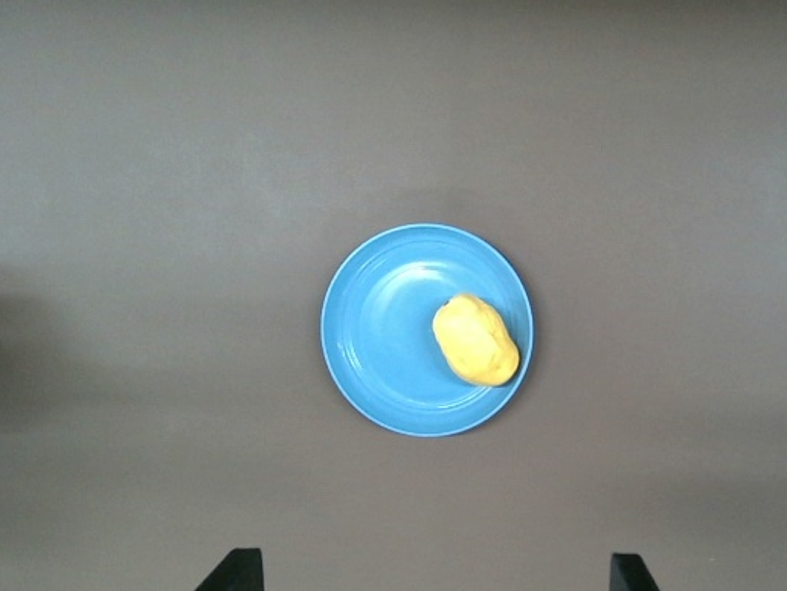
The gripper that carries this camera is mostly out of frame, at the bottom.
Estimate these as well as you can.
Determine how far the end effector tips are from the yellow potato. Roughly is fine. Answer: 14 inches.
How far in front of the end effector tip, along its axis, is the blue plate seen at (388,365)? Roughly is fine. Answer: 16 inches.
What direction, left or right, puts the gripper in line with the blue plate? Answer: Left.
